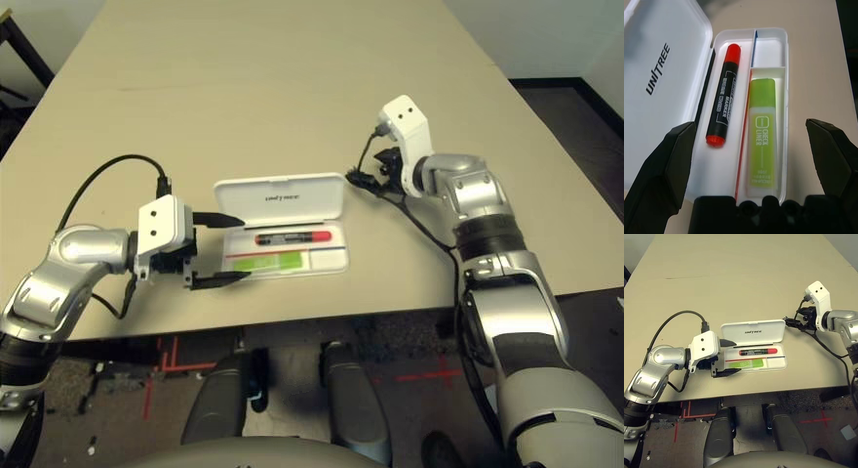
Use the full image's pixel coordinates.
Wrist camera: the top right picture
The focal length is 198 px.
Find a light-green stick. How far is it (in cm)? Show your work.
Pixel: (761, 134)
Endpoints: (748, 138), (776, 138)
Apparent span = 776 − 748 = 28 px
True span ≈ 2.3 cm
Depth = focal length × true span ÷ apparent span = 198 × 2.3 ÷ 28 = 16.3 cm
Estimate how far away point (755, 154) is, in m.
0.159
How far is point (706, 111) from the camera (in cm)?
19.3
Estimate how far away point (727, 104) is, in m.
0.185
